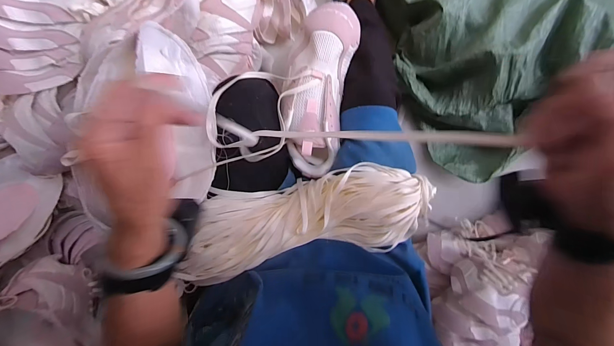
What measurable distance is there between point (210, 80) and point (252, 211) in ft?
0.960

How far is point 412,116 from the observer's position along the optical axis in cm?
82.0

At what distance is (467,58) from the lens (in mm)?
646

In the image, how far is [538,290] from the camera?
30.3 cm

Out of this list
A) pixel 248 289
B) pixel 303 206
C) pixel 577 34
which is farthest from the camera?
pixel 577 34

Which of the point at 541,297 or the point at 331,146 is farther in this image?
the point at 331,146

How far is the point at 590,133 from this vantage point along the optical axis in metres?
0.177

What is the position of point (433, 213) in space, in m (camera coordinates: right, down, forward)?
(0.376, 0.119, 0.860)

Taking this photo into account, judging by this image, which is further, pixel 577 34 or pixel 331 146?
pixel 577 34

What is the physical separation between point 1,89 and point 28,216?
0.836 ft

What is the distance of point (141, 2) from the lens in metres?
0.473

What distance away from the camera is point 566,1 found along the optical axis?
599 mm

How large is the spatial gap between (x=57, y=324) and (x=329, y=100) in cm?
67.0

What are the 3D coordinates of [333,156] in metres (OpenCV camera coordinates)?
(0.044, -0.027, 0.478)

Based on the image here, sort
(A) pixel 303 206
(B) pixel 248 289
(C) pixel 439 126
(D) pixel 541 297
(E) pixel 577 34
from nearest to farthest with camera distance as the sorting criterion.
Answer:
(D) pixel 541 297, (B) pixel 248 289, (A) pixel 303 206, (E) pixel 577 34, (C) pixel 439 126

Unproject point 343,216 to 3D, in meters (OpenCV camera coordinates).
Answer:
(0.054, 0.065, 0.432)

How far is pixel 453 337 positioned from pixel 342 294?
430mm

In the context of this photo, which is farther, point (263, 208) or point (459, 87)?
point (459, 87)

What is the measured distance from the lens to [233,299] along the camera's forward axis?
39.1 centimetres

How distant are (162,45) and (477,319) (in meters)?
0.717

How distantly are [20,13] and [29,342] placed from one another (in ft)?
2.035

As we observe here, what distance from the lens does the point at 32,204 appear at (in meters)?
0.594

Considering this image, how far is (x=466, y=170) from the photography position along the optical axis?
2.587ft
